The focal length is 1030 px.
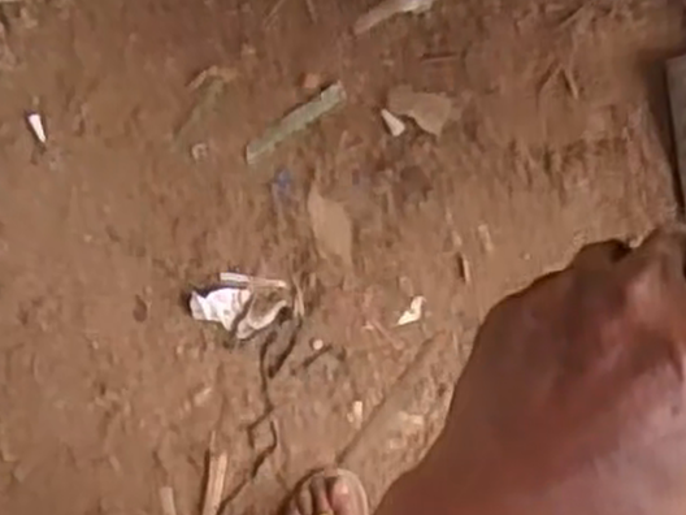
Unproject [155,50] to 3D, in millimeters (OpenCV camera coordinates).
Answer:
(-231, -253, 1272)

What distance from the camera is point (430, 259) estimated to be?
1206 millimetres

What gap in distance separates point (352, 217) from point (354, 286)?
8.1 cm

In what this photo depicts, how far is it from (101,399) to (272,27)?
1.613 ft

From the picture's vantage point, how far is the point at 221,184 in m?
1.245

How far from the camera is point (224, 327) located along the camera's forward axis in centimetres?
122.4

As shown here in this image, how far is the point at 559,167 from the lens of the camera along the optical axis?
1198 mm

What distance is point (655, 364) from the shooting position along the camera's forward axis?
1.085 feet

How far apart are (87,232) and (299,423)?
35.2cm

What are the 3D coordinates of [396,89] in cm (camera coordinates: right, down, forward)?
(5.9, -19.2, 123.2)

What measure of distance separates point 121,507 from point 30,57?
1.875ft

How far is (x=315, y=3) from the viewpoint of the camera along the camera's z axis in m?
1.250

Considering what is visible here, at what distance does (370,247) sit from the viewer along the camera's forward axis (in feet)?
4.003

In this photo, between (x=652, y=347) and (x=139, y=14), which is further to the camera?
(x=139, y=14)

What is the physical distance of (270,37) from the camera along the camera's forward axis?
1259mm

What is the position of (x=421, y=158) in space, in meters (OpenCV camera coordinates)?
(0.087, -0.111, 1.216)

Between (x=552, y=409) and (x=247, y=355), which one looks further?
(x=247, y=355)

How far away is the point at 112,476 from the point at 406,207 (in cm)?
47.5

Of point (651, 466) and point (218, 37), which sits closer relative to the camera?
point (651, 466)

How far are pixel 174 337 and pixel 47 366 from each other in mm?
169

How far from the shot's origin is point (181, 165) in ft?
4.122
